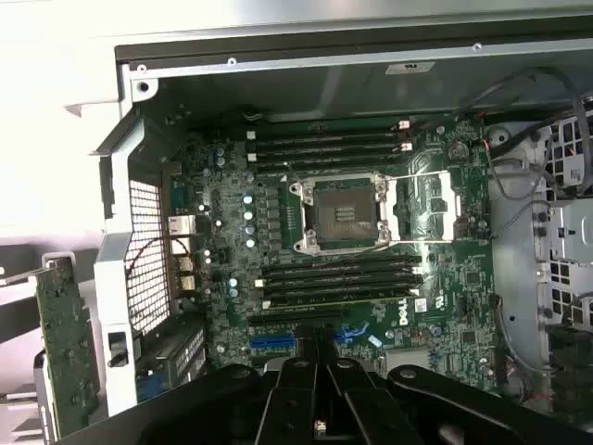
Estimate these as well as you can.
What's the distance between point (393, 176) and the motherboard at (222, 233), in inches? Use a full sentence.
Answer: The vector from point (393, 176) to the motherboard at (222, 233) has a length of 6.8 inches.
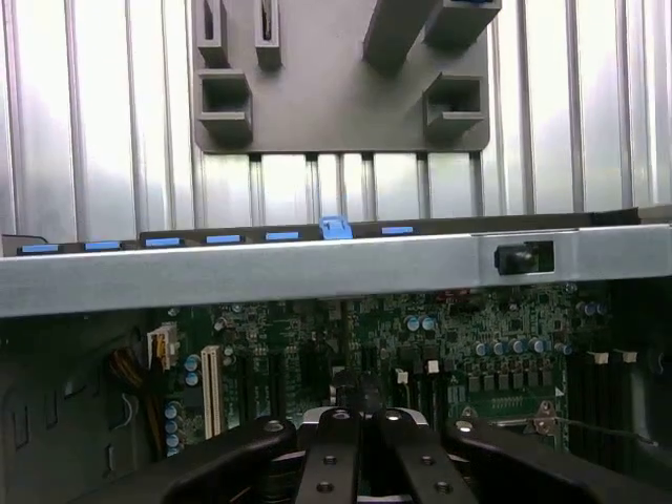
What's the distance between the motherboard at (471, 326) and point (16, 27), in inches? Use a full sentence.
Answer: The vector from the motherboard at (471, 326) to point (16, 27) has a length of 14.6 inches.
